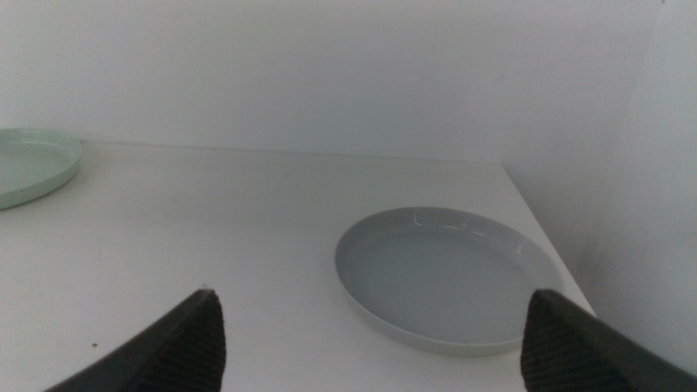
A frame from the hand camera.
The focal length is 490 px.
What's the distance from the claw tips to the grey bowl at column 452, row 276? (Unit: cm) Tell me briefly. About 31 cm straight-line.
